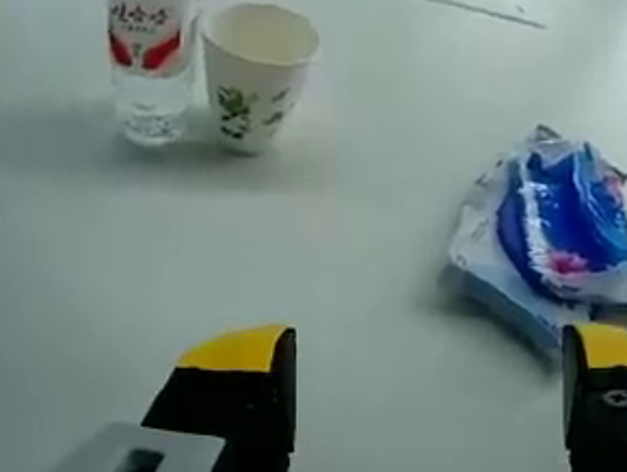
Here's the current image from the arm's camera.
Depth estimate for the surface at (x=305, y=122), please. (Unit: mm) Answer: 332
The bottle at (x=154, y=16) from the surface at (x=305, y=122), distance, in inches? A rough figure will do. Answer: 6
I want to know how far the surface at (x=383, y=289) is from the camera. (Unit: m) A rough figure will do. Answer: 0.27
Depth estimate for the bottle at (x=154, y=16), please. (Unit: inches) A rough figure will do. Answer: 8
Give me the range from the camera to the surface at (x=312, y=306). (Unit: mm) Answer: 252
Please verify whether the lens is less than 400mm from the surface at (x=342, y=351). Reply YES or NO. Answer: YES
